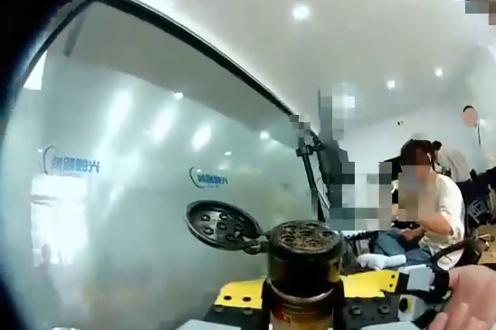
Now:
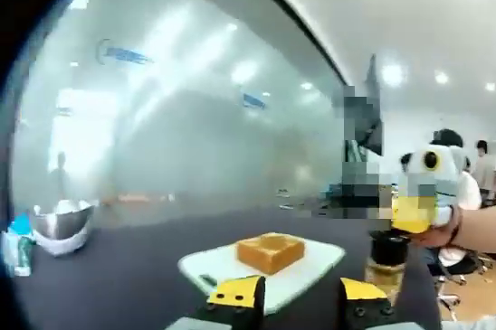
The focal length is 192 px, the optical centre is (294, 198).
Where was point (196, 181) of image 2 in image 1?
[176, 278]
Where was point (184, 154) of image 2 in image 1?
[155, 255]
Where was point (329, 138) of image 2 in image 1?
[299, 186]
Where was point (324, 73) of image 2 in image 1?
[278, 121]
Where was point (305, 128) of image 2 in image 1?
[271, 186]
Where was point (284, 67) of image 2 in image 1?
[235, 129]
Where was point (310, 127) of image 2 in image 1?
[276, 183]
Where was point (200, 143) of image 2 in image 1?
[168, 239]
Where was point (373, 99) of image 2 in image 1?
[331, 141]
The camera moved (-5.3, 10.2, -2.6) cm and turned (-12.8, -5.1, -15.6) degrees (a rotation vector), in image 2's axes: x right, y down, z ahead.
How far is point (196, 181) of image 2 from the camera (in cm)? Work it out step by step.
Match in image 1: (176, 278)
Lens distortion: too large to triangulate
Depth: about 63.8 cm
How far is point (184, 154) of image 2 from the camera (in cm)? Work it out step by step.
Match in image 1: (155, 255)
Lens distortion: too large to triangulate
Depth: about 57.3 cm
